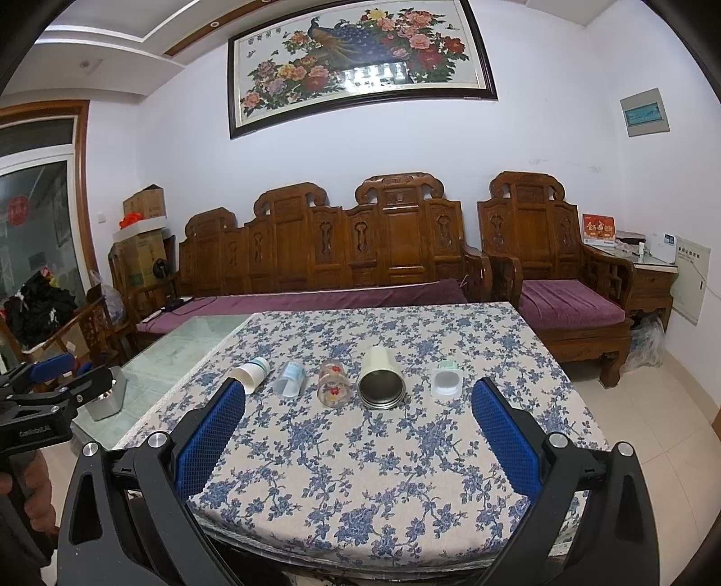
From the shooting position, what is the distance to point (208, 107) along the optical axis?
1.545m

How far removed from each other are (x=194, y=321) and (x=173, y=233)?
1411 millimetres

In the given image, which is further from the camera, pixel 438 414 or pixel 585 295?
pixel 585 295

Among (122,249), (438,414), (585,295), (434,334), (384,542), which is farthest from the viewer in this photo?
(122,249)

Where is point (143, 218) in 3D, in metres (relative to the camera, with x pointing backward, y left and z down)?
(-1.678, 1.750, -0.692)

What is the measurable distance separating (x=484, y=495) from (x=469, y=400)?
221 mm

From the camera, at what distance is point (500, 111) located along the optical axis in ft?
4.078

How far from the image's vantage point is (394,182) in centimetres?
152.4

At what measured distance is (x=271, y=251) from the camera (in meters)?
1.761

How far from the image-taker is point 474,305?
922mm

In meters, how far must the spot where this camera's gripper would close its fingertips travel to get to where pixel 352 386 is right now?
0.485

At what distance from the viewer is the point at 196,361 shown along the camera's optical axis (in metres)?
0.761

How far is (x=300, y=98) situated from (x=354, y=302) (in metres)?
1.398

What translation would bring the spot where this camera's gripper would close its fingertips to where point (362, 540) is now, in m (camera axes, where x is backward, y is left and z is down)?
(-0.133, -0.003, 0.269)

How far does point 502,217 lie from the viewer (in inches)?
56.34

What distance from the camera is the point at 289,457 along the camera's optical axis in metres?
0.414

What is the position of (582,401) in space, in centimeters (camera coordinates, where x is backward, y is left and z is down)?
(-40.0, -45.4, 19.9)

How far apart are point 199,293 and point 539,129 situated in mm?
2697

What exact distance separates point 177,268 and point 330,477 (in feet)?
7.607

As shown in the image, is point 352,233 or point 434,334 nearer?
point 434,334

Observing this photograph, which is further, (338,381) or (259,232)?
(259,232)

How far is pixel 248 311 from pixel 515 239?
1.606 metres

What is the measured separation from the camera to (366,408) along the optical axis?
0.524m

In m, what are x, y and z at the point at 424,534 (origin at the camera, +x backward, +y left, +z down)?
(-0.258, -0.085, 0.297)

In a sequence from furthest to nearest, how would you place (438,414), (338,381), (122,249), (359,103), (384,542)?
(122,249)
(359,103)
(338,381)
(438,414)
(384,542)

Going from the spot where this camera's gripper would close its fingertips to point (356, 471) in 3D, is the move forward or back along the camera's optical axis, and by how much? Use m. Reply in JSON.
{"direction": "forward", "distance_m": 0.249}

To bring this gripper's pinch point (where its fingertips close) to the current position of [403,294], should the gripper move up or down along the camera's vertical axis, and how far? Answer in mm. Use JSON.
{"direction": "up", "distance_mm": 84}
